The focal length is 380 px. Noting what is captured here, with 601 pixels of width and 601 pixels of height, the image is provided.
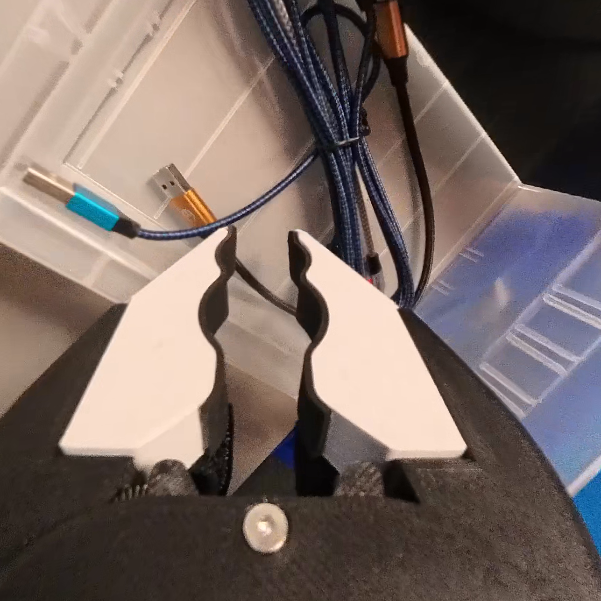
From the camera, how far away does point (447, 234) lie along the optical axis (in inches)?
8.32

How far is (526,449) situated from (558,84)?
0.127 metres

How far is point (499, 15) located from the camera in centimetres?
12.1

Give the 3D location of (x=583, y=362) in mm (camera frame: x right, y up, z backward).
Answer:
(109, -22, -161)

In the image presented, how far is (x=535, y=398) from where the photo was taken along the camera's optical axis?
16.7 centimetres

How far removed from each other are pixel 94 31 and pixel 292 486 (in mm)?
367

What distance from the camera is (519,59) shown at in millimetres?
133

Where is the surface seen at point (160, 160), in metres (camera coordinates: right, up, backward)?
(-0.059, 0.059, -0.146)

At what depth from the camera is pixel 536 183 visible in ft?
0.654

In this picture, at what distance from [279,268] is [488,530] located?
0.141 meters

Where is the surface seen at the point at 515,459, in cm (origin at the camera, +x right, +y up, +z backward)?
(3.6, -2.6, -7.0)

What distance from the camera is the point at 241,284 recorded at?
0.597 ft

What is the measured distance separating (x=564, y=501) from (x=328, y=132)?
13.0cm

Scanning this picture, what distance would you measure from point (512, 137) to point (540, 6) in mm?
73

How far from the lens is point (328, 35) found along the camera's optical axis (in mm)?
138

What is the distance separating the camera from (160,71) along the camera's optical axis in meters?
0.132

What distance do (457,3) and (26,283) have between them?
7.74 inches

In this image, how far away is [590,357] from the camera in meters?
0.161
